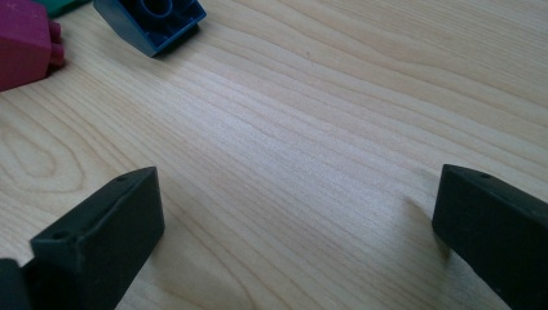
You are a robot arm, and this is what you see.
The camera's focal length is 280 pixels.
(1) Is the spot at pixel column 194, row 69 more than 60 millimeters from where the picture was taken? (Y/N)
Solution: Y
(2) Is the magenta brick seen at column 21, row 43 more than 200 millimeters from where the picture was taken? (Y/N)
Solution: N
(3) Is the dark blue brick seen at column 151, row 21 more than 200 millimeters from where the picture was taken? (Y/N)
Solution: N
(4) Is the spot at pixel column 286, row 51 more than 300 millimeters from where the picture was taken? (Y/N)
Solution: N
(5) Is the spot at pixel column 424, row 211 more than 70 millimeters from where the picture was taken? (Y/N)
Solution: Y
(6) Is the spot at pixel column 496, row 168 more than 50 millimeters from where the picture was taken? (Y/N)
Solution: Y
